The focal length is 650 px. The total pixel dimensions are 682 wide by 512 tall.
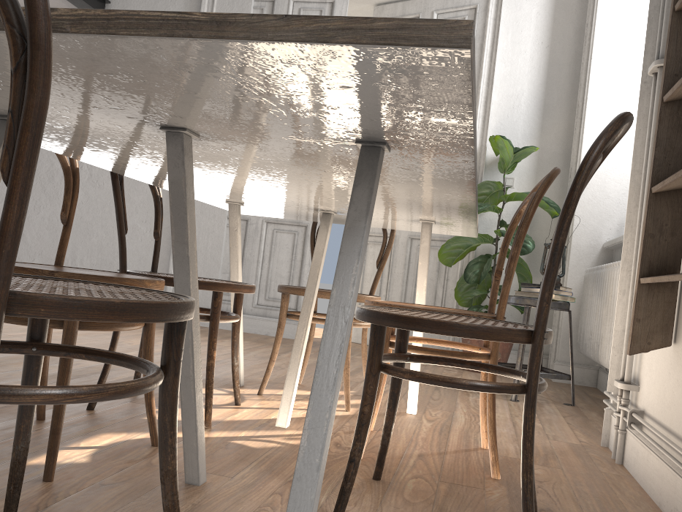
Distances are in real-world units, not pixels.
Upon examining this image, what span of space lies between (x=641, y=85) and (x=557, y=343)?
7.25 ft

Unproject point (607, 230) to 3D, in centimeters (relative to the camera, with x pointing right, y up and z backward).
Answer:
(173, 16, -423)

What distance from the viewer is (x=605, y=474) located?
78.8 inches

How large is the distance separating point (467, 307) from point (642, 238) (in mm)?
2800

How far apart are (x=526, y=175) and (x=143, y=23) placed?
430 cm

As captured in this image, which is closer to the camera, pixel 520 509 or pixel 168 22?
pixel 168 22

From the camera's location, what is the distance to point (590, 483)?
188 cm

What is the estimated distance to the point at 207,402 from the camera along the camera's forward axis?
2.01 meters

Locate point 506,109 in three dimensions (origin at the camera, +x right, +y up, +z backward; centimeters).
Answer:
(122, 107, -477)

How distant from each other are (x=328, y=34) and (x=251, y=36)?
0.09m

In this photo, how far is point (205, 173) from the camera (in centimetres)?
179

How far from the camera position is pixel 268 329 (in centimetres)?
502

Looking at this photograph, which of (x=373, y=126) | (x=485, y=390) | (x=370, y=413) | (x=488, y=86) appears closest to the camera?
(x=373, y=126)

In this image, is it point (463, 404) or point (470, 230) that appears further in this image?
point (463, 404)

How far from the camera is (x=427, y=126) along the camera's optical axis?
0.98m

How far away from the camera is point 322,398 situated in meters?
0.97

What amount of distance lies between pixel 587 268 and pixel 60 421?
3.61 m

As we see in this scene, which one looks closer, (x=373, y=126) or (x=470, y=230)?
(x=373, y=126)

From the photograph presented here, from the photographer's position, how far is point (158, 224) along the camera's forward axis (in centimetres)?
238

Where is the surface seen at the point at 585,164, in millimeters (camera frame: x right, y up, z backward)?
(457, 172, -1218)

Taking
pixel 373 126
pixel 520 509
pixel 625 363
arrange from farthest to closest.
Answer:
pixel 625 363 → pixel 520 509 → pixel 373 126

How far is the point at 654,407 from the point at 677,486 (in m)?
0.38

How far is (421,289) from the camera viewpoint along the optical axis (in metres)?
2.42
